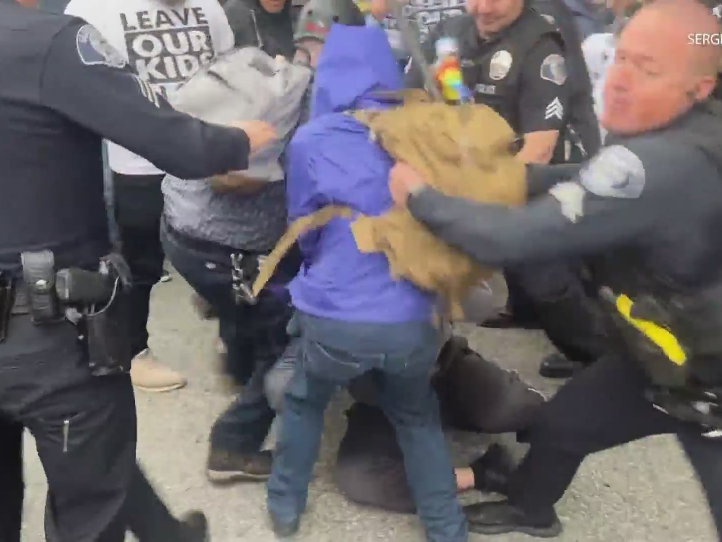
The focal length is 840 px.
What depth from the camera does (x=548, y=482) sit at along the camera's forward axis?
232 cm

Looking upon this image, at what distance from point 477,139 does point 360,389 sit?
1.10 m

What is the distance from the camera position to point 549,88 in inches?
111

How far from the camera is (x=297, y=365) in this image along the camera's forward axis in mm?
2317

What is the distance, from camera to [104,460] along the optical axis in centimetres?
170

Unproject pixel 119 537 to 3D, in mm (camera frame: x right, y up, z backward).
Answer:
(-521, -574, -1811)

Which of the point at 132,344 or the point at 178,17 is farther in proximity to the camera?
the point at 178,17

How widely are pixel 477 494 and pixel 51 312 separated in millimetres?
1578

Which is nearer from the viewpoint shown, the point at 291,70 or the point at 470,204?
the point at 470,204

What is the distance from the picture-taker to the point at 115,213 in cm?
295

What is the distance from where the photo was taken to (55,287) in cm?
157

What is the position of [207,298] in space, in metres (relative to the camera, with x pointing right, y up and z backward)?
(-0.48, -0.09, -2.65)

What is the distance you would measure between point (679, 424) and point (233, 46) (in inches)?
78.0

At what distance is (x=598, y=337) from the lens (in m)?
3.08

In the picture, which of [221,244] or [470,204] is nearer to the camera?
[470,204]

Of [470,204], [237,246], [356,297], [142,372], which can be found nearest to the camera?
[470,204]

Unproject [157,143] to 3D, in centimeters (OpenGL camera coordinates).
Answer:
(-37, 23, -154)

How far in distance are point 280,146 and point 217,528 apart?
1.15m

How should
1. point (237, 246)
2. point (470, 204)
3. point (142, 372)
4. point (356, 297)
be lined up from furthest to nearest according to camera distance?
point (142, 372) > point (237, 246) > point (356, 297) > point (470, 204)

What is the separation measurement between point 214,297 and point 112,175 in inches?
26.2

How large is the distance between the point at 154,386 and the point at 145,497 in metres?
1.31

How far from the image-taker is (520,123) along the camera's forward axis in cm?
286

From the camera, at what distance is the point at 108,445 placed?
1.70 meters
